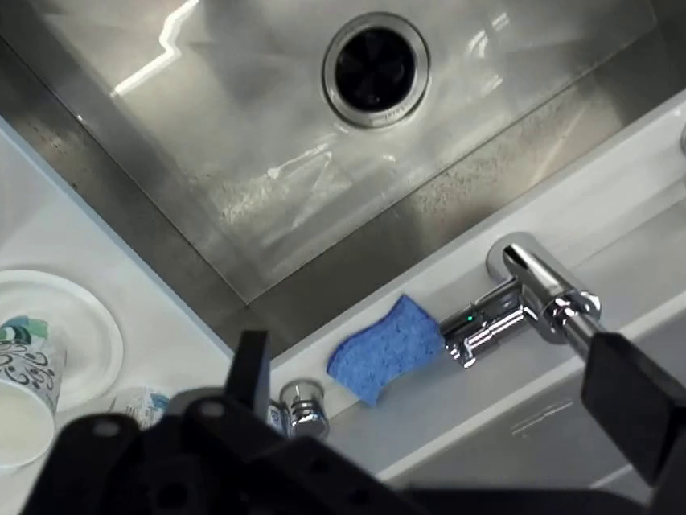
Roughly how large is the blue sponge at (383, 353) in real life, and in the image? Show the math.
True size ≈ 10.8 cm
Endpoints: (343, 385), (431, 317)
Size in pixels = √((431 - 343)² + (385 - 317)²) = 111 px
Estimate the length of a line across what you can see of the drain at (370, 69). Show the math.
True size ≈ 11.6 cm
Endpoints: (324, 63), (428, 77)
Size in pixels = √((428 - 324)² + (77 - 63)²) = 105 px
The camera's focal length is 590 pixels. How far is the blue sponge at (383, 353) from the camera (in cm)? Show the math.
Distance = focal length × true size / size in pixels = 590 × 10.8 / 111 = 57.4 cm
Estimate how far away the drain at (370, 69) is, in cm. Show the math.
Distance = focal length × true size / size in pixels = 590 × 11.6 / 105 = 65.2 cm
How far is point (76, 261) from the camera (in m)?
0.507
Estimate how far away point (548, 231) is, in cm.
55.0
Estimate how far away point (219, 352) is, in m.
0.572
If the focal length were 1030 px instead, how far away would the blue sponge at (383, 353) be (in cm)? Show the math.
Distance = focal length × true size / size in pixels = 1030 × 10.8 / 111 = 100.2 cm
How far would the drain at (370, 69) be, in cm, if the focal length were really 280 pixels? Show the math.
Distance = focal length × true size / size in pixels = 280 × 11.6 / 105 = 30.9 cm
